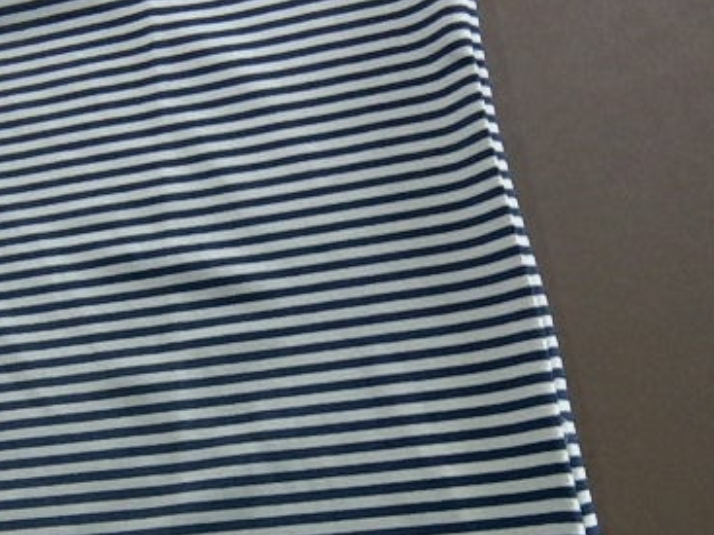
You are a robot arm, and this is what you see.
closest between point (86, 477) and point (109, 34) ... point (86, 477)
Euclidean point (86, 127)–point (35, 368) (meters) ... 0.084
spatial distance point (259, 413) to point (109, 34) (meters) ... 0.148
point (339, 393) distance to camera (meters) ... 0.264
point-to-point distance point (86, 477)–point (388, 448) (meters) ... 0.093
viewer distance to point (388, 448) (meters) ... 0.256
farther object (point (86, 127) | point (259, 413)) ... point (86, 127)
